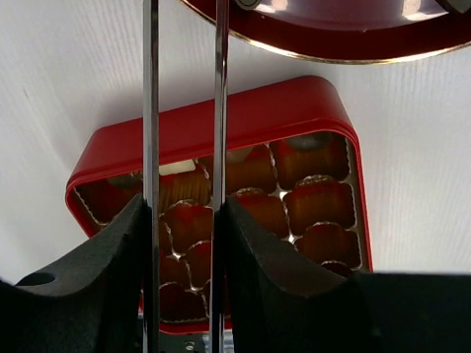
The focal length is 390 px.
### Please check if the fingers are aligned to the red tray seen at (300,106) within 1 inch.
Nope

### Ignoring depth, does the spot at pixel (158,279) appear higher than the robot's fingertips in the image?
Nope

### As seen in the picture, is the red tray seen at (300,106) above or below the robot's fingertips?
Above

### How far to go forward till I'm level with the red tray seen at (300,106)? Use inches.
About 3.1 inches

